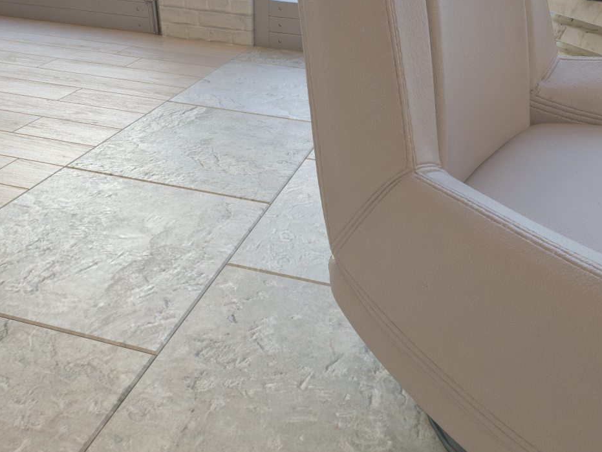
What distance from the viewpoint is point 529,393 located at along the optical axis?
0.54 metres

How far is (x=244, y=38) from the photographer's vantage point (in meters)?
3.26

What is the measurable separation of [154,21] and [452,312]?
3188 mm

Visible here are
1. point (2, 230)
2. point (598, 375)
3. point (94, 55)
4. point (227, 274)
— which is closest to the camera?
point (598, 375)

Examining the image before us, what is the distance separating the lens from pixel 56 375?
1051mm

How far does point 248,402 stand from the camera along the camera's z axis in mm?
1008

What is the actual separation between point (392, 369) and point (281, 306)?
0.60m

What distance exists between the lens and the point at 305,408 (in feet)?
3.29

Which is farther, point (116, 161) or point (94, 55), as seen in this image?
point (94, 55)

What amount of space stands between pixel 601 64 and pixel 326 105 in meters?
0.67

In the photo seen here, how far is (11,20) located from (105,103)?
5.44ft

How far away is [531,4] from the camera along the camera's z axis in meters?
1.04

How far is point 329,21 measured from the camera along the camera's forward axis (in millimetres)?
699

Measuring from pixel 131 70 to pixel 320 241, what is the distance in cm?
171

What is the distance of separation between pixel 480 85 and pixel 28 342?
3.19ft

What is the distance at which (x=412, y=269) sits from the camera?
0.65m

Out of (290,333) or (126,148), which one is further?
(126,148)

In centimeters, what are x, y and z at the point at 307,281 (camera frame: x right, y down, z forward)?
(2, 13, 137)

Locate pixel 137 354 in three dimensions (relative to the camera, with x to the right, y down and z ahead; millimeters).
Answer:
(-331, 256, 1113)

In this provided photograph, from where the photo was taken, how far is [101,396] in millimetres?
1009

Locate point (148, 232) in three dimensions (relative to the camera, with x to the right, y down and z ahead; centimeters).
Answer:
(-41, 2, 153)

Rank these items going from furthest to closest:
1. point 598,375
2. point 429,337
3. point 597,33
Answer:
point 597,33 > point 429,337 > point 598,375

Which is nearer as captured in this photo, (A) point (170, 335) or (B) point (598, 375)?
(B) point (598, 375)
